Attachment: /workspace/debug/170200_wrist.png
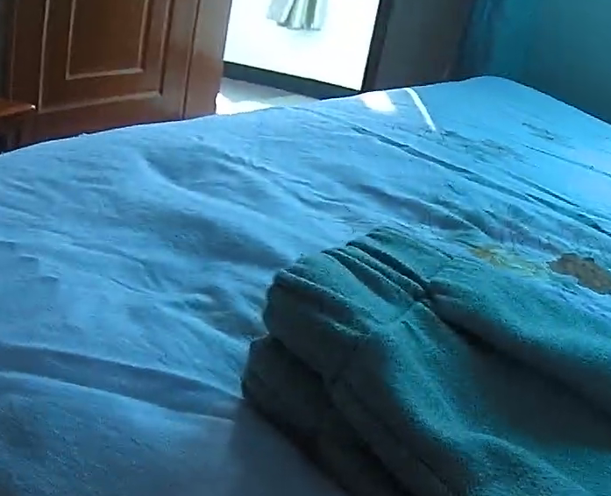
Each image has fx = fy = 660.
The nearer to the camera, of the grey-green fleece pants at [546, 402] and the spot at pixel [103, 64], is the grey-green fleece pants at [546, 402].
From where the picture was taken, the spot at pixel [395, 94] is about 0.931 meters away.
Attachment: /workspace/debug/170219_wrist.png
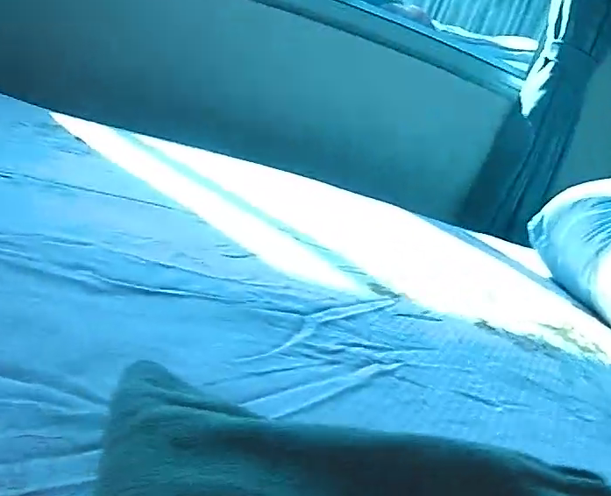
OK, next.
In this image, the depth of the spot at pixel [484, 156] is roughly 1.968 meters.
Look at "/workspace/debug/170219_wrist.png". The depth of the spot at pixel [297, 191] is 1.193 meters.
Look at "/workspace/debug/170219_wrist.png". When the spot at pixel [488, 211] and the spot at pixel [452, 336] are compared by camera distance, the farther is the spot at pixel [488, 211].
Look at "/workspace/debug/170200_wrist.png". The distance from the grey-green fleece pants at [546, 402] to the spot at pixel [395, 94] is 0.743 meters.
